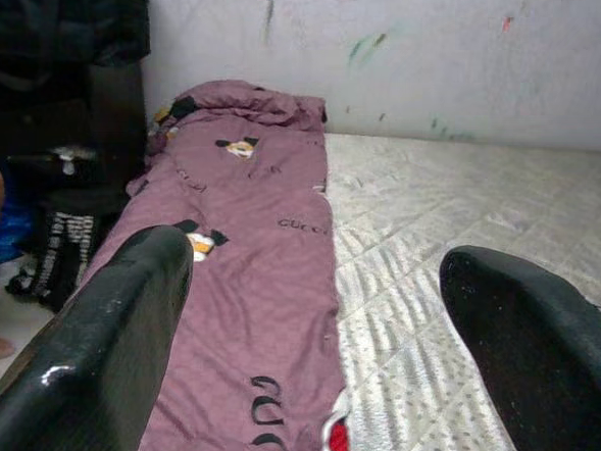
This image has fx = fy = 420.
**Question:** how much farther is the point at (7, 267) compared to the point at (519, 208)
1) 140 millimeters
2) 100 millimeters
3) 195 millimeters
4) 71 millimeters
**Answer:** 3)

**Question:** Can you tell how far the point at (295, 182) is from the camera?
1) 661 millimeters
2) 1445 millimeters
3) 977 millimeters
4) 2136 millimeters
**Answer:** 3)

**Question:** please estimate depth for the black bag @ (57, 244)
1) 1039 millimeters
2) 1471 millimeters
3) 2084 millimeters
4) 734 millimeters
**Answer:** 1)

**Question:** Of the point at (57, 80) and the point at (568, 341), which lies nearer to the camera?
1) the point at (568, 341)
2) the point at (57, 80)
**Answer:** 1)

**Question:** How far back from the lens is the point at (472, 215)?
1) 1885 millimeters
2) 978 millimeters
3) 3633 millimeters
**Answer:** 2)

**Question:** Where along the depth axis is the point at (486, 223), counting from the camera?
1) 950 millimeters
2) 254 millimeters
3) 491 millimeters
**Answer:** 1)

